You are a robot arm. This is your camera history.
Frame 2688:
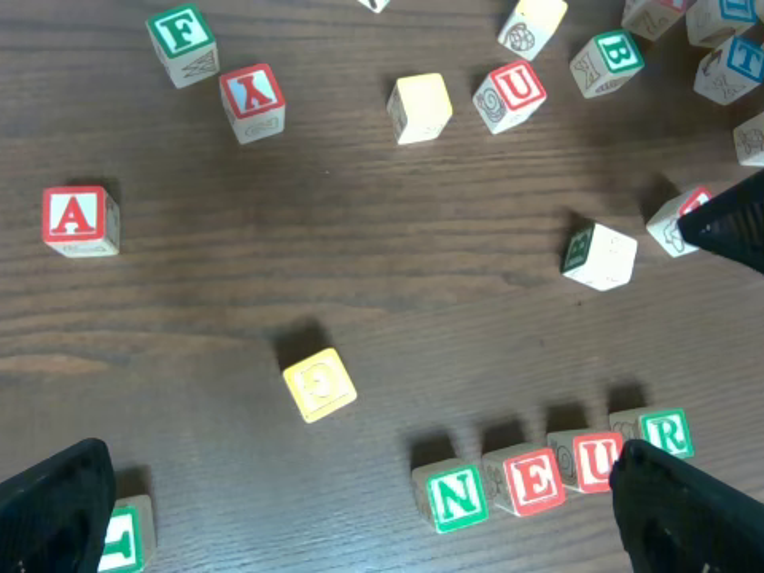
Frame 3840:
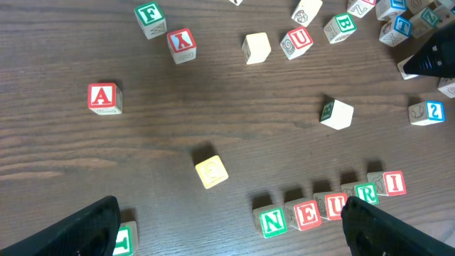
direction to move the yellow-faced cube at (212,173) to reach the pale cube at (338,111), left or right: right
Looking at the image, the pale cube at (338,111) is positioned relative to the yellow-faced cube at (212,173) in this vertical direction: up.
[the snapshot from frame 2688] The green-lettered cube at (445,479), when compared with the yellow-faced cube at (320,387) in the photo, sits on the right.
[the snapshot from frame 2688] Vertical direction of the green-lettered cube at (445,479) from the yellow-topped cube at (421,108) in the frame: down
